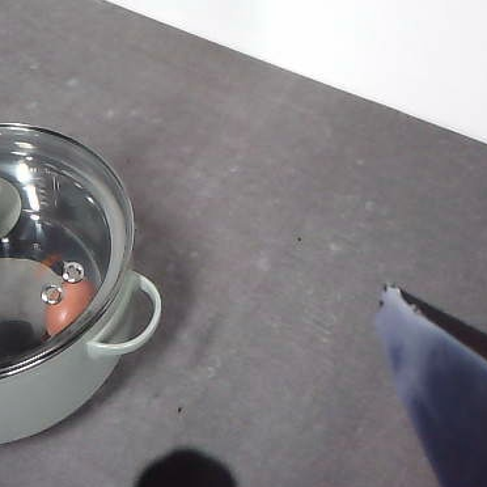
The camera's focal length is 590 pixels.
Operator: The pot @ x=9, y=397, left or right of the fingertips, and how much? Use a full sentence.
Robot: The off-center distance of the pot @ x=9, y=397 from the gripper centerline is 11.6cm to the left.
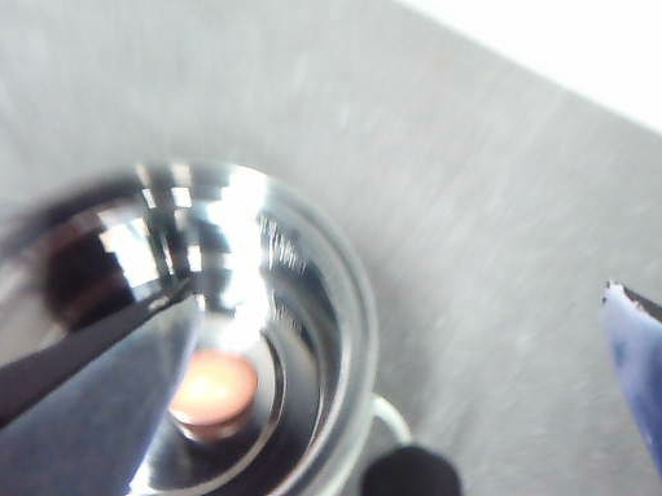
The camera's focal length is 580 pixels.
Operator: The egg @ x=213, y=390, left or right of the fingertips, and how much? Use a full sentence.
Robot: The off-center distance of the egg @ x=213, y=390 from the gripper centerline is 12.8cm to the left.
